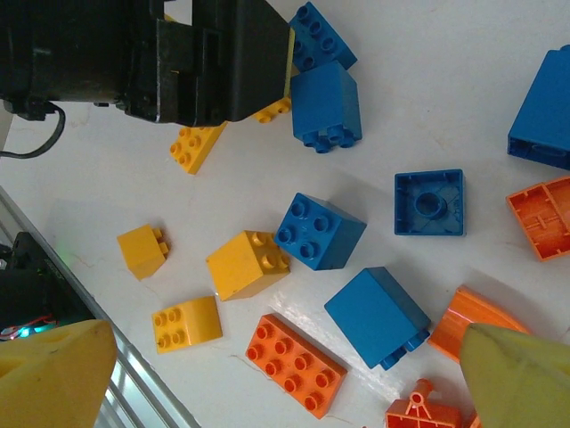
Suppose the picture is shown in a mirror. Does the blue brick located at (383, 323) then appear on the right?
No.
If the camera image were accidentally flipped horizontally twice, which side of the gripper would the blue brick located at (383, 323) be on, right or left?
Right.
